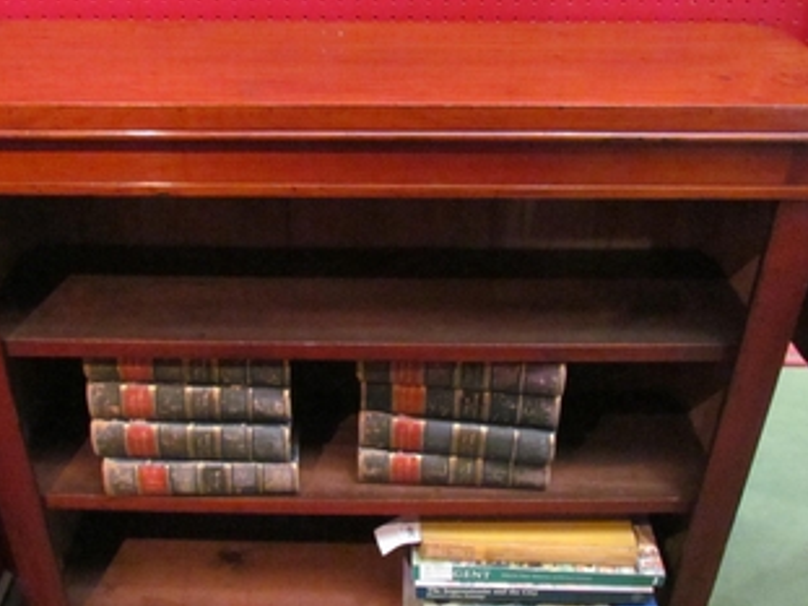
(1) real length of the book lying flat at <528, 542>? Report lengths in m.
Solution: 0.3
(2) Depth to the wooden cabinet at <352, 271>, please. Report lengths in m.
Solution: 1.3
